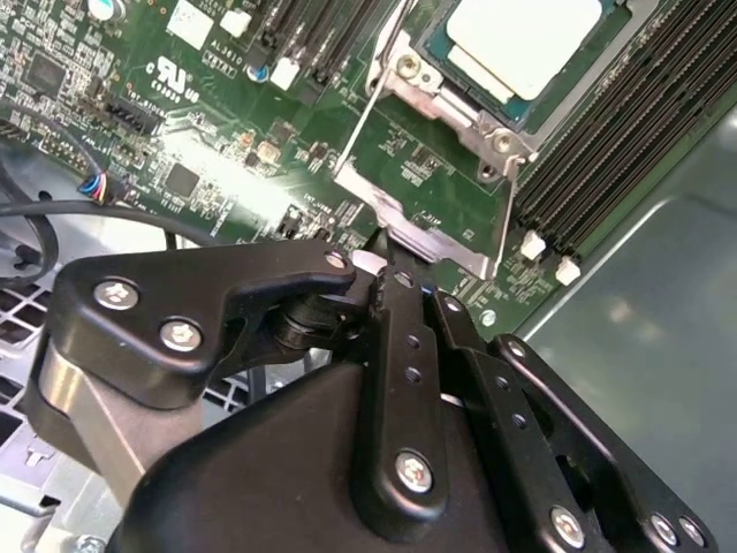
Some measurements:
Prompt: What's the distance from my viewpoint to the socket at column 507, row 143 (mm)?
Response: The socket at column 507, row 143 sits about 177 mm away.

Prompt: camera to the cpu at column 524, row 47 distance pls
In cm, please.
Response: The depth is 16.0 cm.

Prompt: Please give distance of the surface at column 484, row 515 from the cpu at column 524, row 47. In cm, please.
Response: 15.3 cm

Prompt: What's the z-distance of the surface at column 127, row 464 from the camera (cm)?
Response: Estimated at 6.2 cm.

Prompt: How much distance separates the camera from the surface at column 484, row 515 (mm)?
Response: The camera is 71 mm from the surface at column 484, row 515.

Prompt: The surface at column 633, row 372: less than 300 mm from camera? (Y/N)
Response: Y.

